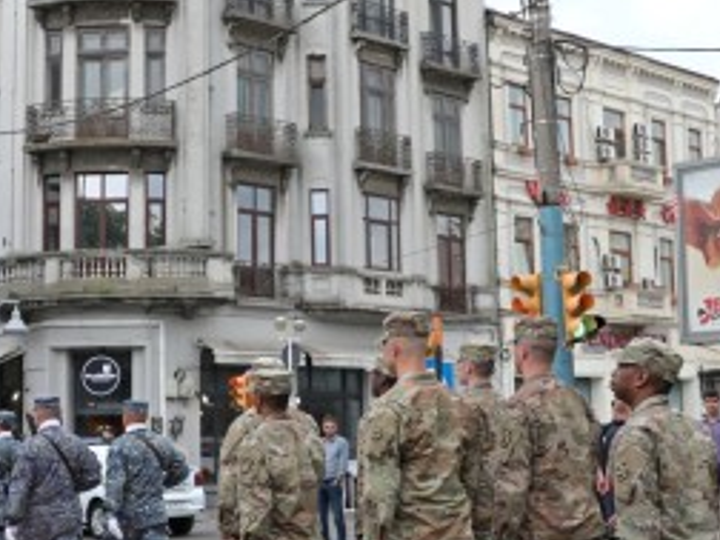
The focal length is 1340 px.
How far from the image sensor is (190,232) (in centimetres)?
3151

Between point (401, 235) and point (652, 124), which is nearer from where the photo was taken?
point (401, 235)

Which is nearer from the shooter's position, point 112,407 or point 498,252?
point 112,407

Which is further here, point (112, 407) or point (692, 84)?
point (692, 84)

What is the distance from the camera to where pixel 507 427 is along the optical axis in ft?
24.6

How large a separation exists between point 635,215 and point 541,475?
34890 millimetres

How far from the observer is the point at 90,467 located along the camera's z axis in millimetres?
11104

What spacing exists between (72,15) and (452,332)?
13.0 meters

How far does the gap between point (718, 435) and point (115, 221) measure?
20.0 metres

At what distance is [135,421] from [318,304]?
21.8 metres

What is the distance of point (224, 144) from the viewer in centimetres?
3239

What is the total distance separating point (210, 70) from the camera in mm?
30635

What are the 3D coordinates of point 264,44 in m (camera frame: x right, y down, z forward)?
(-2.41, -5.70, 33.62)

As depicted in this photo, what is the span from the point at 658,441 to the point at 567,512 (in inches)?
70.9

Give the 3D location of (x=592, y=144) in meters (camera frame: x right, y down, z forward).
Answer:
(7.11, -3.84, 40.44)

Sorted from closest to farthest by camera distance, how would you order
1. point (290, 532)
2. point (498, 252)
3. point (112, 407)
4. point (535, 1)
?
1. point (290, 532)
2. point (535, 1)
3. point (112, 407)
4. point (498, 252)

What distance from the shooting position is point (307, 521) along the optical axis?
7169 millimetres

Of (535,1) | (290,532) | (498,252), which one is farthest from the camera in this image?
(498,252)

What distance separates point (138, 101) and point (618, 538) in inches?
994

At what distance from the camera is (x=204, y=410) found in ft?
102

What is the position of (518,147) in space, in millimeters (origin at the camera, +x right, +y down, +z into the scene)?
(4632, -3588, 38744)

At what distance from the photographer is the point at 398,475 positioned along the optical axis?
6.34 meters

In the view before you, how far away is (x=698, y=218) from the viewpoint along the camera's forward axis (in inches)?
796
